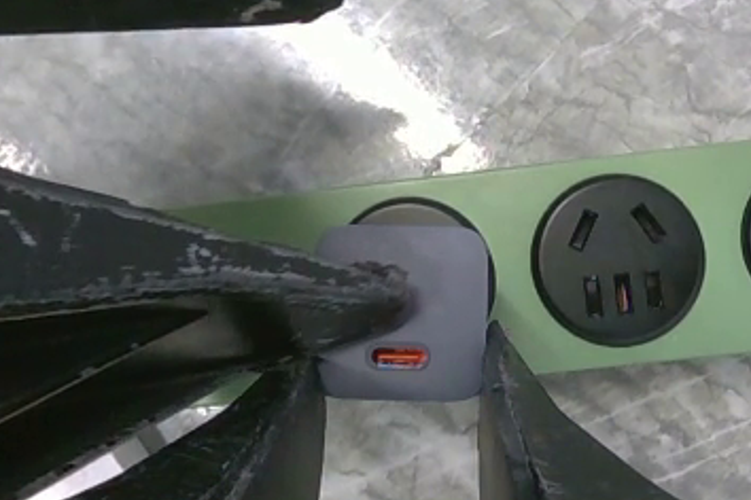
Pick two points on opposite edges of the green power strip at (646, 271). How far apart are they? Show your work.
Real span ≈ 4.4 cm
Edges: (633, 156), (656, 360)
Span in pixels = √((656 - 633)² + (360 - 156)²) = 205 px
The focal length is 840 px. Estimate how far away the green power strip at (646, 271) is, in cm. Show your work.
Depth = focal length × real span / span in pixels = 840 × 4.4 / 205 = 18.0 cm
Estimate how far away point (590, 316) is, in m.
0.18
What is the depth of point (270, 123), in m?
0.21
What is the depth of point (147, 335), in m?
0.10
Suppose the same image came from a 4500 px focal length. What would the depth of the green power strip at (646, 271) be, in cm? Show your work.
Depth = focal length × real span / span in pixels = 4500 × 4.4 / 205 = 96.6 cm
